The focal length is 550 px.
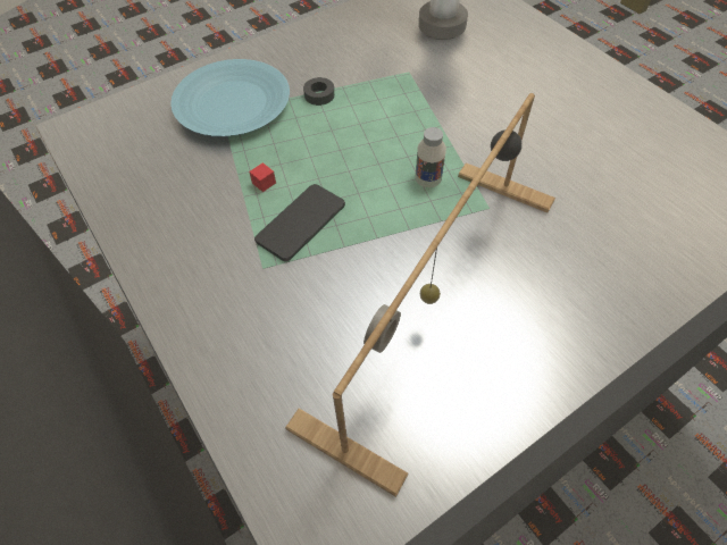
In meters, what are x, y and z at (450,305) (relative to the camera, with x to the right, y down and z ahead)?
(0.126, 0.049, 0.804)

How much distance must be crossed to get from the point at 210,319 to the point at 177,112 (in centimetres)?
44.2

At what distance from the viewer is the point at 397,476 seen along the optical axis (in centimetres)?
66.0

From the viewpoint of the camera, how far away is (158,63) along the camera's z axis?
2397mm

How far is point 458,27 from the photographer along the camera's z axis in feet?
3.768

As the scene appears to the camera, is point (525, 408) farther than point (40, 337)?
No

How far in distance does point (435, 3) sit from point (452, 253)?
58.6 cm

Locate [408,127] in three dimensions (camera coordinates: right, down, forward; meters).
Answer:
(0.082, -0.265, 1.015)

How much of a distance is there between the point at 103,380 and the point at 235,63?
0.661m

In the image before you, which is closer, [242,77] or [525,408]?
[525,408]

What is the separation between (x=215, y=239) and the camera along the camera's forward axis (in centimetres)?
88.0

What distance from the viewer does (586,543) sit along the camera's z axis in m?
1.321

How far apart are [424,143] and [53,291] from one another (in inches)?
29.08

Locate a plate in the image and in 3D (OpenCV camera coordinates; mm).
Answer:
(230, 97), at (-257, -338, 1066)

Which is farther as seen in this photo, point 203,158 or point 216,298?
point 203,158

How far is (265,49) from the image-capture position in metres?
1.158

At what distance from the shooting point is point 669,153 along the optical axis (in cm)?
96.8

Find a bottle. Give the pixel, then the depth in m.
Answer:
(431,158), 0.876 m

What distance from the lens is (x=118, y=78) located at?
234.0cm
